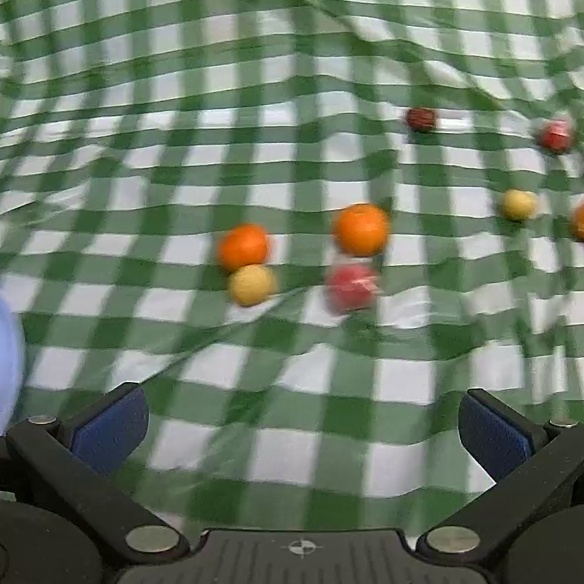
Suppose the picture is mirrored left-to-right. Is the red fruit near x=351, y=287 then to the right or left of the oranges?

Left

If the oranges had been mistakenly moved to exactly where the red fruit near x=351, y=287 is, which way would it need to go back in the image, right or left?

Left

